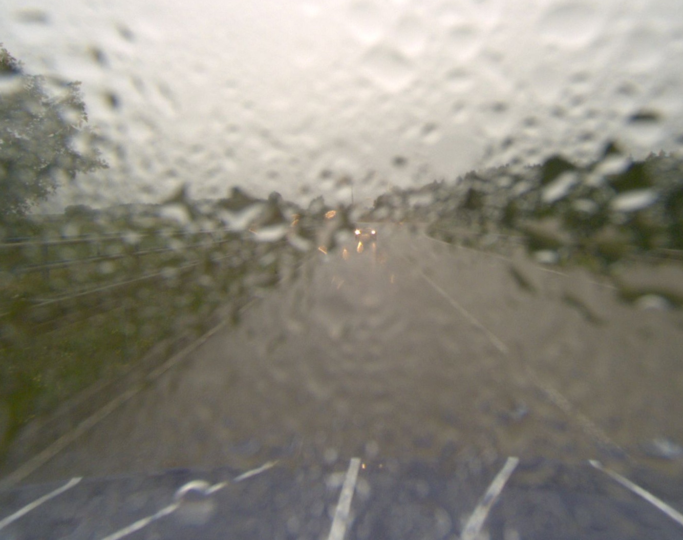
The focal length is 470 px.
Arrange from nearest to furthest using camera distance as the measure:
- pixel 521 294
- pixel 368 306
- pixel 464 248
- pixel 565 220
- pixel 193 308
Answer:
pixel 193 308, pixel 368 306, pixel 521 294, pixel 565 220, pixel 464 248

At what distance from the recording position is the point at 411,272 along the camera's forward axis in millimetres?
14300

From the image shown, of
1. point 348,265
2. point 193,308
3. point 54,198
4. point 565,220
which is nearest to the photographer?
point 193,308

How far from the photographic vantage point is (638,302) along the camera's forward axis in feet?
27.3

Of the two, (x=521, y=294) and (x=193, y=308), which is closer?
(x=193, y=308)

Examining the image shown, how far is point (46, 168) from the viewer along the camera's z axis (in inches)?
522

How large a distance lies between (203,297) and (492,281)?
6.75 m

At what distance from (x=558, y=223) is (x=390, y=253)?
8020 millimetres

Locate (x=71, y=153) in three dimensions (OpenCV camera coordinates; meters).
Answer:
(-7.66, -3.36, 13.42)

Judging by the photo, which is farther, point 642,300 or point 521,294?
point 521,294

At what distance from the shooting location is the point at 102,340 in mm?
6167

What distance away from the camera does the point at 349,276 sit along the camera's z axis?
1384 centimetres

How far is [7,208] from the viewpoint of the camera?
1224 cm

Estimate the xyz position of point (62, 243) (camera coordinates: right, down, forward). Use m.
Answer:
(-6.36, -0.65, 11.01)

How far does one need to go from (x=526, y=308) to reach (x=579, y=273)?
5775mm

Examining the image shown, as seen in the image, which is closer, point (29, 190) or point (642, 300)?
point (642, 300)

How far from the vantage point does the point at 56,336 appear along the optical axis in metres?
4.82

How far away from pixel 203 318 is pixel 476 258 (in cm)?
1320

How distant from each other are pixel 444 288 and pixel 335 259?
9.39 m

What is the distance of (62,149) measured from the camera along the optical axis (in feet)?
43.2

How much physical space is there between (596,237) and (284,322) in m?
17.9

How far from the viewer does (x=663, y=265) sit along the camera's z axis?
922cm

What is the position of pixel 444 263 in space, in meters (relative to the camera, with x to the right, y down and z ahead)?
(3.87, -0.29, 16.89)
